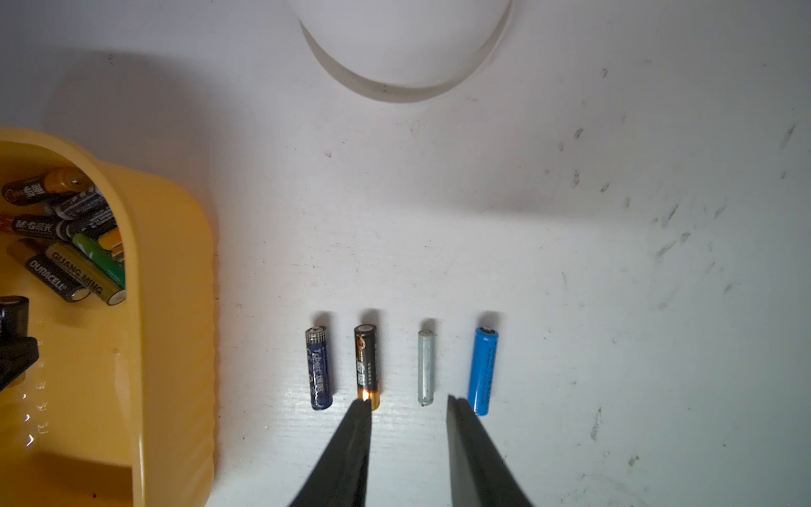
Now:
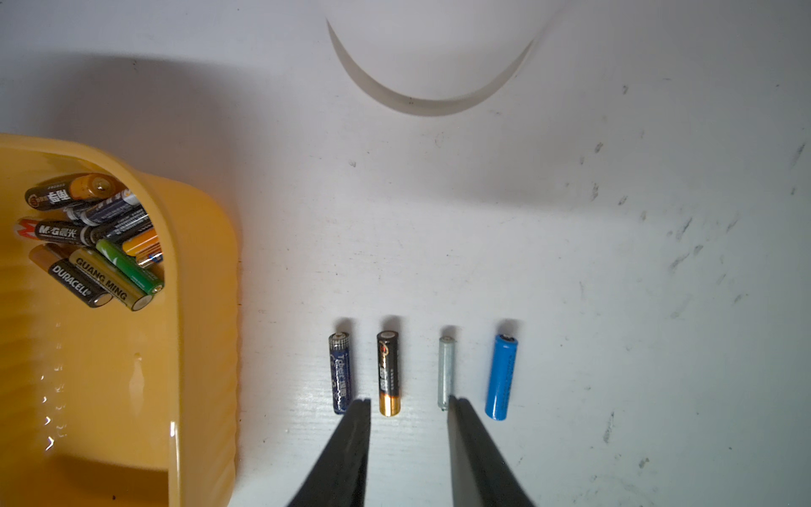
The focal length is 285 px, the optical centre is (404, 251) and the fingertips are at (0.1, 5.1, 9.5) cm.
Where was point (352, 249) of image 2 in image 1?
[328, 241]
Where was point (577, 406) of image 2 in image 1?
[562, 401]
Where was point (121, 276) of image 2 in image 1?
[97, 270]
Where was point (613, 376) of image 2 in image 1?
[599, 370]
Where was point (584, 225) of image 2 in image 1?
[565, 214]
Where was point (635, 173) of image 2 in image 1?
[617, 158]
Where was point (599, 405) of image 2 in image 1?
[585, 400]
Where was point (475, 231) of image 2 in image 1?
[454, 221]
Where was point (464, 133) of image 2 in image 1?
[440, 121]
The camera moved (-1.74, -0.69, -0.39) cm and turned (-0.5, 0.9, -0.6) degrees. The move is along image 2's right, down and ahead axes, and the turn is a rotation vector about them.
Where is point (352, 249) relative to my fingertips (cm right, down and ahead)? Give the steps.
Match in image 1: (328, 241)
Lens distortion: small
With the camera's turn undone = (328, 241) rotated by (0.5, -0.9, 0.6) degrees = (323, 238)
Parallax in x = 323 − 352 = -29 px
Pixels from centre = 323 − 404 = -81 px
Depth = (focal length × move right − pixels from centre × move ahead) ÷ parallax = (285 × (-1.74) − (-81) × (-0.39)) ÷ (-29) = (-495.9 − 31.59) ÷ (-29) = -527.49 ÷ (-29) = 18.2 cm
Right of the camera = (x − centre x) × depth ÷ focal length = (352 − 404) × 18.2 ÷ 285 = -3.3 cm
Down from the camera = (y − centre y) × depth ÷ focal length = (249 − 251) × 18.2 ÷ 285 = -0.1 cm
Offset = (right, down, depth) − fingertips = (-3.3, -0.1, 18.2) − (0.1, 5.1, 9.5) = (-3.4, -5.2, 8.7) cm
Between the fingers? no
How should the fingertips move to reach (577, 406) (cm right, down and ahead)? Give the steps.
Match in image 1: (562, 401)
Lens distortion: small
With the camera's turn undone = (562, 401) rotated by (0.5, -0.9, 0.6) degrees = (554, 398)
Parallax in x = 554 − 577 = -23 px
Pixels from centre = 554 − 404 = 150 px
Depth = (focal length × move right − pixels from centre × move ahead) ÷ parallax = (285 × (-1.74) − 150 × (-0.39)) ÷ (-23) = (-495.9 − (-58.5)) ÷ (-23) = -437.4 ÷ (-23) = 19.0 cm
Right of the camera ≈ 11.6 cm
Down from the camera ≈ 9.7 cm
Offset = (right, down, depth) − fingertips = (11.6, 9.7, 19.0) − (0.1, 5.1, 9.5) = (11.5, 4.6, 9.5) cm
Between the fingers? no
